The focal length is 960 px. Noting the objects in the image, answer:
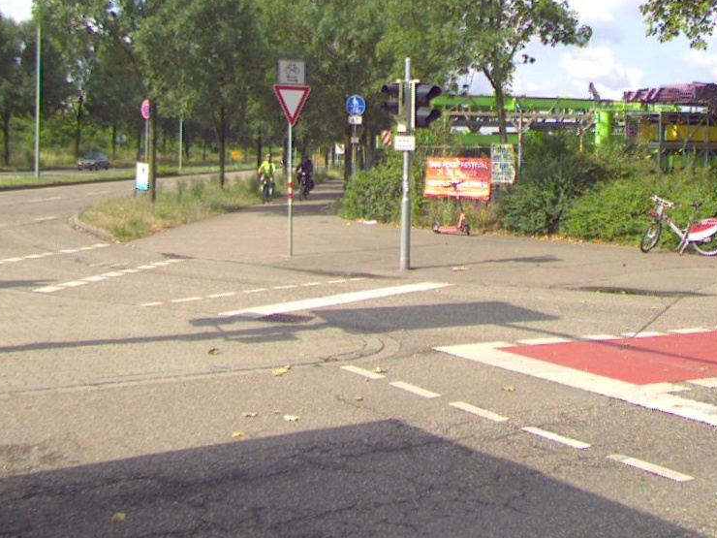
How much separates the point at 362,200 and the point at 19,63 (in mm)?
53064

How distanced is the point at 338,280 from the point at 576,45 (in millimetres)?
9289

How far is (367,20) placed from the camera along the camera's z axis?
95.1 ft

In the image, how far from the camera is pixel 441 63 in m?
20.5

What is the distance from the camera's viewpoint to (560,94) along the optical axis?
109 ft

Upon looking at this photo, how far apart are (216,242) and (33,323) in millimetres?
11007

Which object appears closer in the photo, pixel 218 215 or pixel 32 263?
pixel 32 263

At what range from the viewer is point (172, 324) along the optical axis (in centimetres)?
991

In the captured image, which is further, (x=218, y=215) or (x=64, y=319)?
(x=218, y=215)

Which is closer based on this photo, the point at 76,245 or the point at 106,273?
the point at 106,273

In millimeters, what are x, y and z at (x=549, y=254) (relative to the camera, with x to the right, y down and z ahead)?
(3650, -284, 18686)

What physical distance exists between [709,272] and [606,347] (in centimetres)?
799

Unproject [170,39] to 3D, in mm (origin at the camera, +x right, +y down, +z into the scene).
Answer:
(-5009, -5827, 24856)

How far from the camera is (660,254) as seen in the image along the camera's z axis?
18.7 meters

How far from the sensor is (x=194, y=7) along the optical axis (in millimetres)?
25520

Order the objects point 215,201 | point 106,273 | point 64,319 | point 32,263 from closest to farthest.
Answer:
1. point 64,319
2. point 106,273
3. point 32,263
4. point 215,201

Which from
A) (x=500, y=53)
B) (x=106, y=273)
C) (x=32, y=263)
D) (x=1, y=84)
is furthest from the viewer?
(x=1, y=84)

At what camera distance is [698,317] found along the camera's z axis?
11.5 meters

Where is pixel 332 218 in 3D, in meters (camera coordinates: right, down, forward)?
(-0.76, -1.36, 26.97)

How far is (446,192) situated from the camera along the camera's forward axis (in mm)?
24668

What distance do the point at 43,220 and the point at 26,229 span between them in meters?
2.73

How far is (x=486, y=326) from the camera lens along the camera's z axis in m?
10.3

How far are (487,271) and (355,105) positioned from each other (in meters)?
13.9
